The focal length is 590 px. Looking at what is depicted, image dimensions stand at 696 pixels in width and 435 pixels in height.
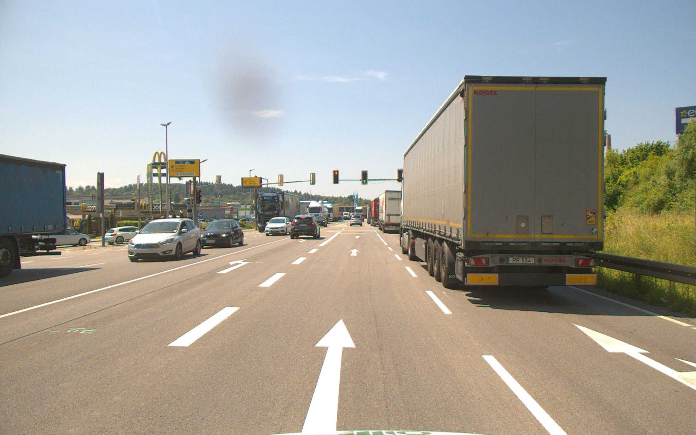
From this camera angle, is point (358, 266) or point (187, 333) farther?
point (358, 266)

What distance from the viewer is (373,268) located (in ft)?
58.1

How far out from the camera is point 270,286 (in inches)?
515

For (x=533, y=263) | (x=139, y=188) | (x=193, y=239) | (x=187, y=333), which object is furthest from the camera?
(x=139, y=188)

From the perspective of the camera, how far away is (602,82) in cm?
1012

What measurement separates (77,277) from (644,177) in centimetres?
4577

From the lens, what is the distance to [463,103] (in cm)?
1096

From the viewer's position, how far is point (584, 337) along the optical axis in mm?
7714

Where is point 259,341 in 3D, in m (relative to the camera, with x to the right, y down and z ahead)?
(-1.15, 1.49, 7.17)

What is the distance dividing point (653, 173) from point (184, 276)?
44574 mm

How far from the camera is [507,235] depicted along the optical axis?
10.1 metres

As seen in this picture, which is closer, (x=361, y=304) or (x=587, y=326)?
(x=587, y=326)

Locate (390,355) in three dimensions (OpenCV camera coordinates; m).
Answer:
(0.42, 1.54, 6.67)

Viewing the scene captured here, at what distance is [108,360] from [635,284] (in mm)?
10522

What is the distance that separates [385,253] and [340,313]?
15.4 m

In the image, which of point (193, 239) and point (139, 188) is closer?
point (193, 239)

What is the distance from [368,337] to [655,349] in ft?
11.4

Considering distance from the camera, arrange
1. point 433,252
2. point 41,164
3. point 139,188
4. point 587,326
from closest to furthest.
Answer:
point 587,326 < point 433,252 < point 41,164 < point 139,188

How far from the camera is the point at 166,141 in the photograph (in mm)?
45861

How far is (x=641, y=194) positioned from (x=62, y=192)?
41331mm

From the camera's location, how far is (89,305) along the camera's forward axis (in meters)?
9.82

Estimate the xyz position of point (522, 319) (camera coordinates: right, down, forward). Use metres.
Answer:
(2.64, 1.57, 9.18)

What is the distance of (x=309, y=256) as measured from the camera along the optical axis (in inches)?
891
